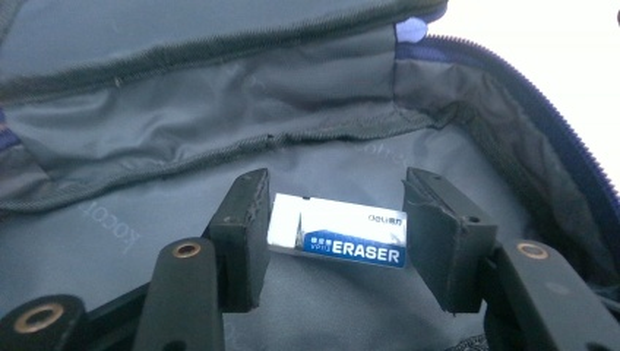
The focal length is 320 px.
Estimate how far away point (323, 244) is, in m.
0.086
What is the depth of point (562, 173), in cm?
10.0
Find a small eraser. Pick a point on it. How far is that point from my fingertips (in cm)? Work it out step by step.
Where the fingertips would meet: pixel (334, 193), depth ≈ 11.2 cm
Small eraser: pixel (319, 227), depth ≈ 8.8 cm
Forward = object depth - fingertip depth = 8.8 - 11.2 = -2.4 cm
Right of the fingertips ≈ -0.6 cm
Down from the fingertips ≈ 0.8 cm
Straight-line distance = √(forward² + right² + down²) = √((-2.4)² + (-0.6)² + 0.8²) = 2.6 cm
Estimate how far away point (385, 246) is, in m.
0.085
